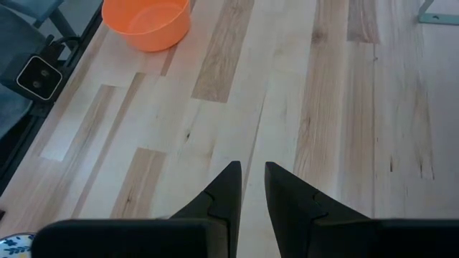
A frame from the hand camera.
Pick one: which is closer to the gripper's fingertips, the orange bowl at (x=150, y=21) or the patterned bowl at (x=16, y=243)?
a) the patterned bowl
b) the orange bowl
a
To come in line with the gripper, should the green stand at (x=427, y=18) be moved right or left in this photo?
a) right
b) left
b
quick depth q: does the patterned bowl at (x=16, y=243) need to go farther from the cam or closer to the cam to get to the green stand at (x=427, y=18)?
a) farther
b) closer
a
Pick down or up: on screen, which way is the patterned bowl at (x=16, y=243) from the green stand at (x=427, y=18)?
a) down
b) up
a
